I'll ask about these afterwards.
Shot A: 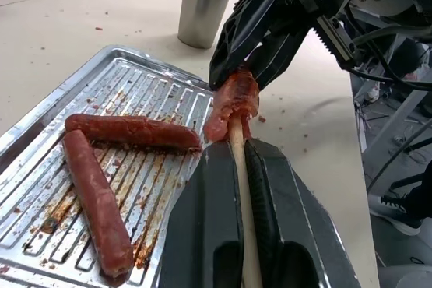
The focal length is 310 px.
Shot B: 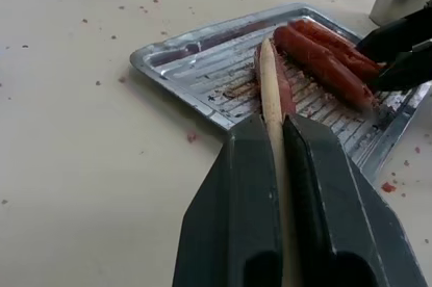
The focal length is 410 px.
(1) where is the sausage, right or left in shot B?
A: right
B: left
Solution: A: right
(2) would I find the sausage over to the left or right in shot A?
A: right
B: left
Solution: B: left
